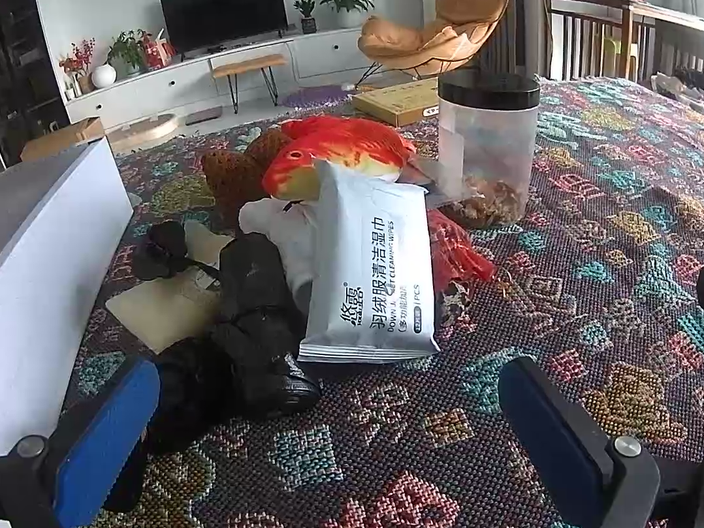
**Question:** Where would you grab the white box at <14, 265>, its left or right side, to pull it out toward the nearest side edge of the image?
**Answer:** left

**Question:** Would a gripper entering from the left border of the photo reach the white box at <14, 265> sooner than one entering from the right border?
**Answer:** yes

